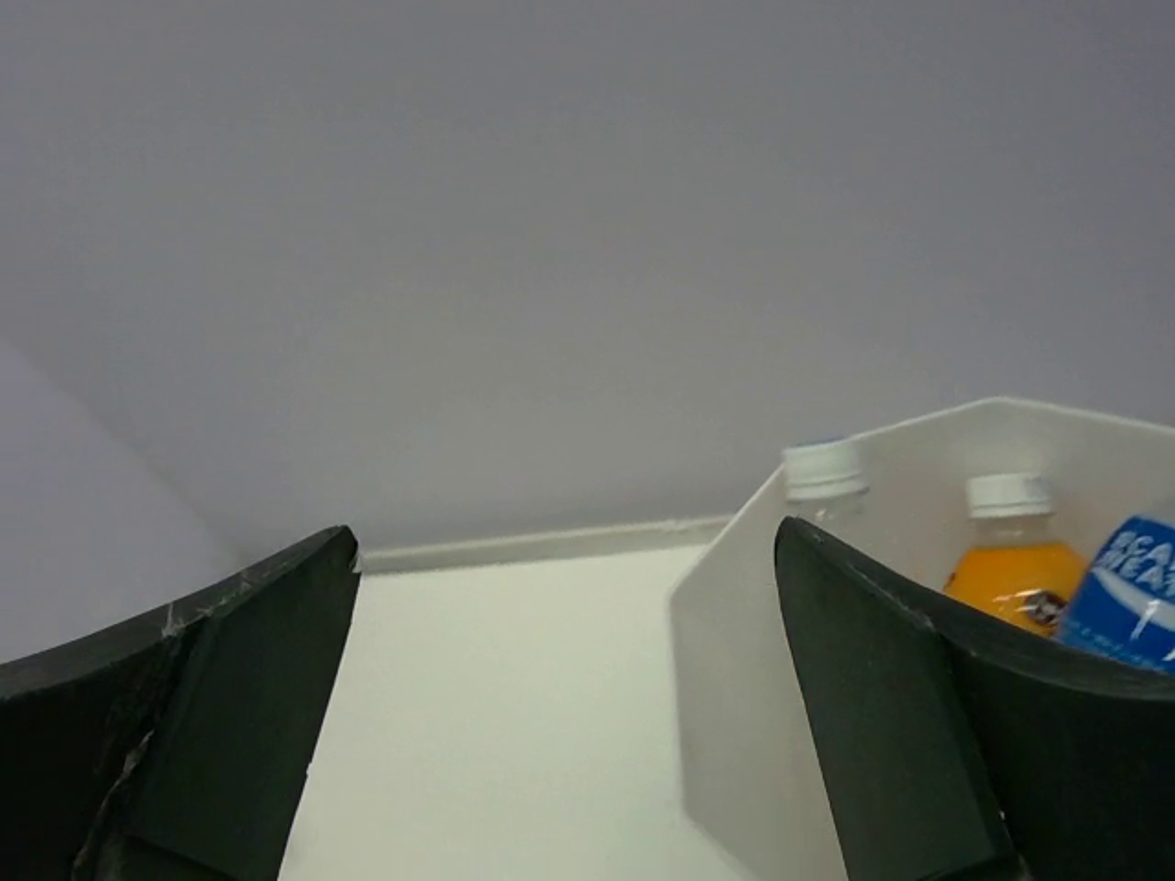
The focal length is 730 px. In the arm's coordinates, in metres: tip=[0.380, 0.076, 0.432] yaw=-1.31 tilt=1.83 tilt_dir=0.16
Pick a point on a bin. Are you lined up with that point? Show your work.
Bin: at (753, 784)
Going straight down, the gripper lands at: (741, 842)
Error right in the image ≈ 0.005 m
Error up in the image ≈ 0.022 m
Image right, in the arm's axes = (cos(yaw), sin(yaw)) = (cos(-1.31), sin(-1.31)) = (0.258, -0.966)
Image up, in the arm's axes = (-sin(yaw), cos(yaw)) = (0.966, 0.258)
Move = error right * image right + error up * image up = 0.005 * (0.258, -0.966) + 0.022 * (0.966, 0.258) = (0.023, 0.001) m
Goal = tip + move = (0.380, 0.076) + (0.023, 0.001) = (0.403, 0.077) m
Length of the move = sqrt(0.023^2 + 0.001^2) = 0.023 m
Lined up (within 0.02 m)? 0.023 >= 0.02, so no
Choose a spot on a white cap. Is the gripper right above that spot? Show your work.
White cap: at (1018, 494)
Going straight down, the gripper lands at: (741, 842)
Error right in the image ≈ 0.133 m
Error up in the image ≈ 0.120 m
Image right, in the arm's axes = (cos(yaw), sin(yaw)) = (cos(-1.31), sin(-1.31)) = (0.258, -0.966)
Image up, in the arm's axes = (-sin(yaw), cos(yaw)) = (0.966, 0.258)
Move = error right * image right + error up * image up = 0.133 * (0.258, -0.966) + 0.120 * (0.966, 0.258) = (0.150, -0.098) m
Goal = tip + move = (0.380, 0.076) + (0.150, -0.098) = (0.530, -0.022) m
Length of the move = sqrt(0.150^2 + (-0.098)^2) = 0.179 m
Lined up (within 0.02 m)? 0.179 >= 0.02, so no
